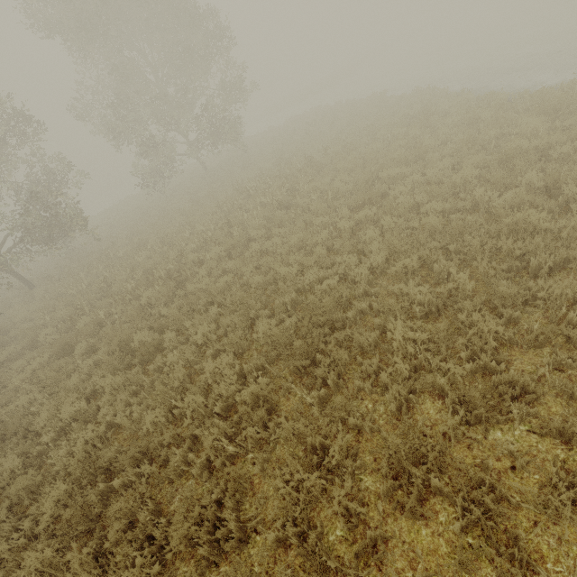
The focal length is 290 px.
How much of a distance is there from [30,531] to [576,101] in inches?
625

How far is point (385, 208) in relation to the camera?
25.1ft

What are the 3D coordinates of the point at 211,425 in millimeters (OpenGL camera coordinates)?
(-1294, -2308, -4844)

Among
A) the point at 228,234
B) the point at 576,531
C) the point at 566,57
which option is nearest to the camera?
the point at 576,531

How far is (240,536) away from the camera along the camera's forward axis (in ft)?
11.7

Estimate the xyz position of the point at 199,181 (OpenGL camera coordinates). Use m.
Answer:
(-7.05, 8.48, -22.91)

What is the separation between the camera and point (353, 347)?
5086 millimetres

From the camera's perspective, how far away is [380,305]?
5488 millimetres

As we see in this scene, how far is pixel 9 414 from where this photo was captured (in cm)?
727

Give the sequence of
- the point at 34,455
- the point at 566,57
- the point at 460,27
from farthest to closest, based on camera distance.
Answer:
1. the point at 460,27
2. the point at 566,57
3. the point at 34,455

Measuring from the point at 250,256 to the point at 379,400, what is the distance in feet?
19.8

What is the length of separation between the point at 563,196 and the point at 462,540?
21.7 ft

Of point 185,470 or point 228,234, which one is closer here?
point 185,470

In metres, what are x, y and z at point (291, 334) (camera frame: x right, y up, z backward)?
(0.06, -0.90, -5.69)

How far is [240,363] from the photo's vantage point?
6.09 metres

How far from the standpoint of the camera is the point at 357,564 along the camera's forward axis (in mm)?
3074

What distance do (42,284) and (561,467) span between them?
2213 centimetres

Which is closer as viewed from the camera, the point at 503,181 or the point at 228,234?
the point at 503,181

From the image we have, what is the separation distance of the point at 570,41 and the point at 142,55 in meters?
23.9

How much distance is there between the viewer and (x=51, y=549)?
3984 millimetres

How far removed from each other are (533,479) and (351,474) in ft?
6.33

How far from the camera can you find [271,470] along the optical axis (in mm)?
4191
